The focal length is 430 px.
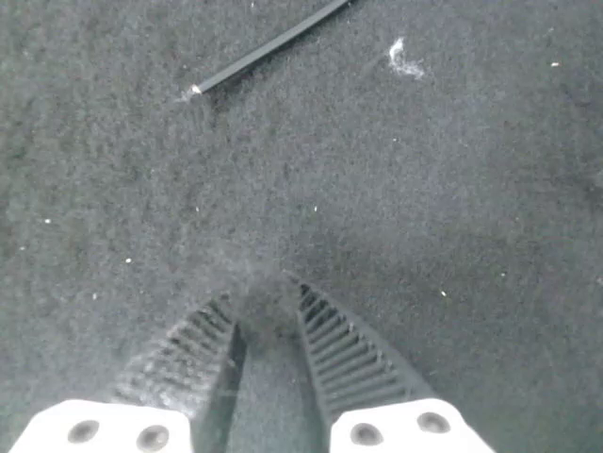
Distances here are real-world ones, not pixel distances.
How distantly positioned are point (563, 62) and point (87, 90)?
0.497 feet

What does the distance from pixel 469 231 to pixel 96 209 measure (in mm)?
118

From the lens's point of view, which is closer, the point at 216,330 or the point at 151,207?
the point at 216,330

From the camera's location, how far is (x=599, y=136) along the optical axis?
131mm

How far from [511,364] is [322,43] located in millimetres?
116

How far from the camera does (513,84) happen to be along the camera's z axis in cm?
13.4

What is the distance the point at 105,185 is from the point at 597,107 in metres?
0.156

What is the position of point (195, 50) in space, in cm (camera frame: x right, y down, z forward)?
(-3.2, -5.5, 13.9)

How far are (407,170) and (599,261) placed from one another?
0.065m

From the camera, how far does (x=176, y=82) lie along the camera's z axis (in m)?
0.138

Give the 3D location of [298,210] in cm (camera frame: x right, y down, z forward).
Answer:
(0.1, -0.3, 13.5)

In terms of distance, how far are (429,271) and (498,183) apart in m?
0.034

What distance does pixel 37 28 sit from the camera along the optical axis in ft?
0.465

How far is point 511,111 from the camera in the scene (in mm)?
133

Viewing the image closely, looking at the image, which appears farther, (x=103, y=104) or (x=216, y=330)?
(x=103, y=104)

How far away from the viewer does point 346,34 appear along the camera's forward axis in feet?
0.449

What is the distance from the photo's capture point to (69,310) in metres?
0.136

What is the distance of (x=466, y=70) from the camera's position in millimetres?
135

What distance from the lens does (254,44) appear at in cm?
13.8

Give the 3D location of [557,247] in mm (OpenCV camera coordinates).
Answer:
(80, 8, 132)
